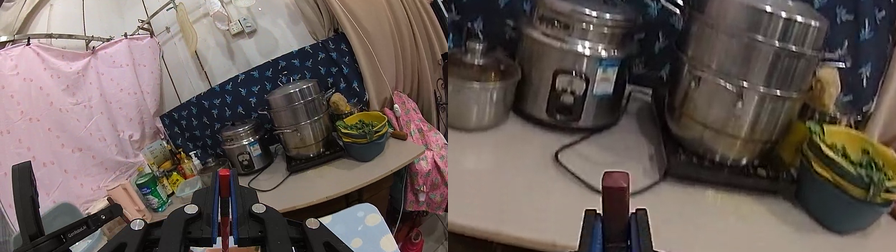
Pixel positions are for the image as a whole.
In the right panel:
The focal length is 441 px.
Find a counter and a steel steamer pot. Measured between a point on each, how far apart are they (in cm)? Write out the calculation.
Counter: pixel (500, 187), depth ≈ 67.8 cm
Steel steamer pot: pixel (747, 65), depth ≈ 72.9 cm
Gap in the image plane ≈ 45.5 cm
Depth gap = 72.9 − 67.8 = 5.1 cm
Distance = √(gap in the image plane² + depth gap²) = √(45.5² + 5.1²) = 45.8 cm
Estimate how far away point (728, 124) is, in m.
0.774
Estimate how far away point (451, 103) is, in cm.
78.0
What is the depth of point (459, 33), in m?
1.127
